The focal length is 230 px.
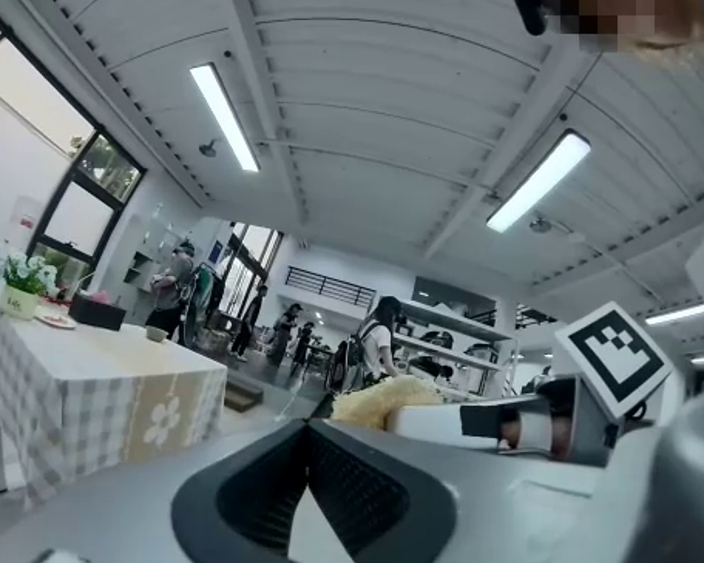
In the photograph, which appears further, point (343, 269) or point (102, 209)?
point (343, 269)

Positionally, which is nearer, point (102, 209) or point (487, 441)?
point (487, 441)

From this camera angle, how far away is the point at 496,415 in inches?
4.61

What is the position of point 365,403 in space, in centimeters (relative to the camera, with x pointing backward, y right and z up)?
(-16.3, 1.2, -9.2)

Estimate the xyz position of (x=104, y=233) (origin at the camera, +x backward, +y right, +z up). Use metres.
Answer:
(-2.059, -3.241, 0.769)

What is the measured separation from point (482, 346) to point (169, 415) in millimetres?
3493

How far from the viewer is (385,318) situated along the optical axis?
1762 mm

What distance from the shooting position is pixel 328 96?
5.620 ft

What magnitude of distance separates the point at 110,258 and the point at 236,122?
236.7 centimetres

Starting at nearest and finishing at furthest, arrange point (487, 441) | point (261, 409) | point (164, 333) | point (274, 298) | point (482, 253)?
point (487, 441) → point (164, 333) → point (261, 409) → point (482, 253) → point (274, 298)

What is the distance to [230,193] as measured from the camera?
136.28 inches

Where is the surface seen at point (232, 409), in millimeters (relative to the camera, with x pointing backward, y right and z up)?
(-2235, -1368, -1503)

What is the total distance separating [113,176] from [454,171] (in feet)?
13.456

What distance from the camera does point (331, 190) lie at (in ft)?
9.611

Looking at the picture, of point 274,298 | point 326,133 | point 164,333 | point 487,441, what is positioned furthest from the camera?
point 274,298

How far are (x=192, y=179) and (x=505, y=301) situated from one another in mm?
5344

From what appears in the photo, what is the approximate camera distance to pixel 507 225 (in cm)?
206.8

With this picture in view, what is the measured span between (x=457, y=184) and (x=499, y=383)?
2.657m

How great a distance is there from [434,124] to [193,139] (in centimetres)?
273.9

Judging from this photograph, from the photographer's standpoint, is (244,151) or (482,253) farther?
(482,253)

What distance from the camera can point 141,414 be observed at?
41.3cm

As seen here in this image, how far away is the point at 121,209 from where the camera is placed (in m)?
2.234

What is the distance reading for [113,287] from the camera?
1.925 meters
